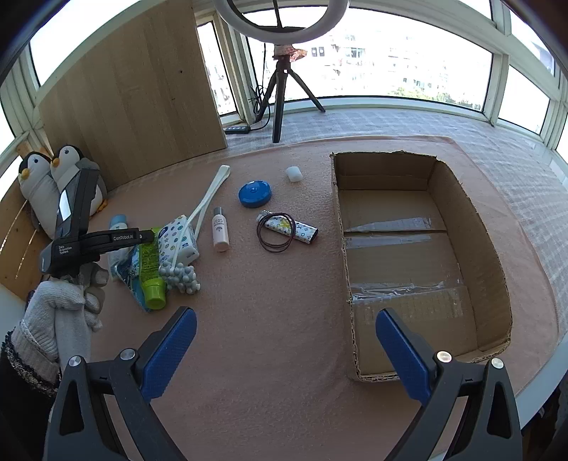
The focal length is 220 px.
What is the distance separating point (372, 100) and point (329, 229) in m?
0.495

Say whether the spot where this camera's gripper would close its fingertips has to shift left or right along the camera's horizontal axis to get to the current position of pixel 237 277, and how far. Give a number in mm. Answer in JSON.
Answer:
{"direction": "left", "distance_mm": 58}

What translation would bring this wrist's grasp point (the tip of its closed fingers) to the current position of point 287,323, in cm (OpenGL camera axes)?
(0.1, -4.4, -8.9)

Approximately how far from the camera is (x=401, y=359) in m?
0.075

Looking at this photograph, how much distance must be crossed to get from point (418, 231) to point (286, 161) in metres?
0.251

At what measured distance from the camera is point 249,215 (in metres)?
0.312

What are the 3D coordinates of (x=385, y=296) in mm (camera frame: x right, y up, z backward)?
(107, -54, -211)

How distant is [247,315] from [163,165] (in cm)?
43.8

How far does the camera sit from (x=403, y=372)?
7.1 cm

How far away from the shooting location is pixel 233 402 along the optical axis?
0.175 meters

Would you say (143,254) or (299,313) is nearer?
(299,313)

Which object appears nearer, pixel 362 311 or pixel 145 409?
pixel 145 409

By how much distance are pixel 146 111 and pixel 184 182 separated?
0.212m

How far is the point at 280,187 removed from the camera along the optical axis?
336 mm

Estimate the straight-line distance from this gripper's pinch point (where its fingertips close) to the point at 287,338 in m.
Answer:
0.098

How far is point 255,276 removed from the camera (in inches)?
10.02

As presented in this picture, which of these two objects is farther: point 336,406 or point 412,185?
point 412,185

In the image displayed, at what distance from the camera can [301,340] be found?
8.11 inches

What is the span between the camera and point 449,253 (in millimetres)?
223

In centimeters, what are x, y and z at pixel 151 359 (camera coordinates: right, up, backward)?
(-5.0, -4.2, -6.3)

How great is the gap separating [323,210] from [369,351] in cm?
19.1

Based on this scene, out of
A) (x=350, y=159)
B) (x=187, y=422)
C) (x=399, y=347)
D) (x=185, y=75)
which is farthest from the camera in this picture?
(x=185, y=75)

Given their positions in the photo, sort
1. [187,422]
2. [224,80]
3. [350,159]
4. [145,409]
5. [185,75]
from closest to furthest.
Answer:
[145,409], [187,422], [350,159], [185,75], [224,80]

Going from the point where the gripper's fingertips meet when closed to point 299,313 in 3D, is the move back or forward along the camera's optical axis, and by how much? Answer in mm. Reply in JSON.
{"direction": "forward", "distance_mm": 93}

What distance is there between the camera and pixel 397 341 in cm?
8.1

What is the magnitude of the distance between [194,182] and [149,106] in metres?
0.228

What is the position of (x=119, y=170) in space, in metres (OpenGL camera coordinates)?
(-0.442, 0.201, -0.434)
